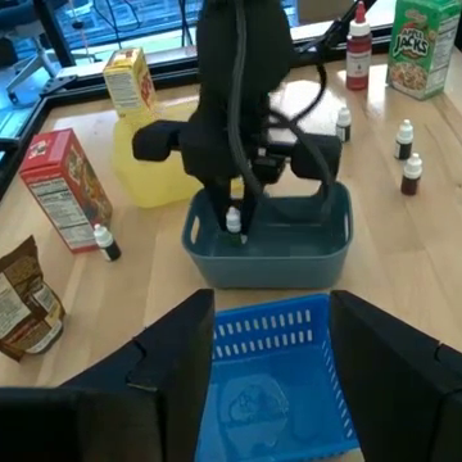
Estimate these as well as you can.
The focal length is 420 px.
### To move the brown packet seen at (4, 303) farther from the frame's centre, would a left or right pan of the camera help?
Right

### Suppose the image is mirrored so that its top and bottom trade places. Is the red carton seen at (58, 177) then on the right or left side?
Left

### Splitting the image down the middle, would the right piece hold less or more of the red carton seen at (58, 177) than the left piece?
Less

